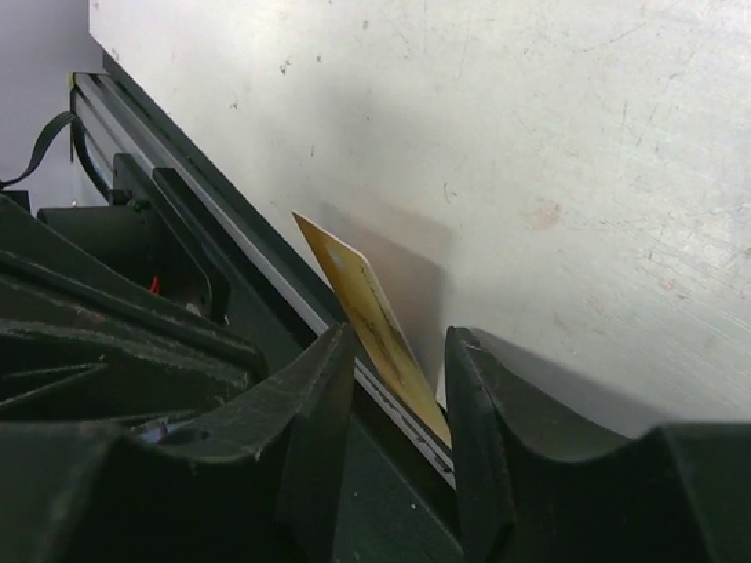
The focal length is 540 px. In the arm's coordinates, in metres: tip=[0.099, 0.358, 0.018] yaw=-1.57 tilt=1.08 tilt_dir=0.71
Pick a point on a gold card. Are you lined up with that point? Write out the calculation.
Gold card: pixel (350, 275)
Where the gripper would land, going straight down: (439, 328)
Gap right in the image ≈ -0.017 m
Gap up in the image ≈ 0.015 m
Image right, in the arm's axes = (cos(yaw), sin(yaw)) = (cos(-1.57), sin(-1.57)) = (0.001, -1.000)
Image up, in the arm's axes = (-sin(yaw), cos(yaw)) = (1.000, 0.001)
Move = gap right × image right + gap up × image up = -0.017 × (0.001, -1.000) + 0.015 × (1.000, 0.001) = (0.015, 0.017) m
Target = tip + move = (0.099, 0.358) + (0.015, 0.017) = (0.114, 0.375) m
Length of the move = √(0.015² + 0.017²) = 0.023 m
Lined up (within 0.02 m)? 0.023 ≥ 0.02, so no
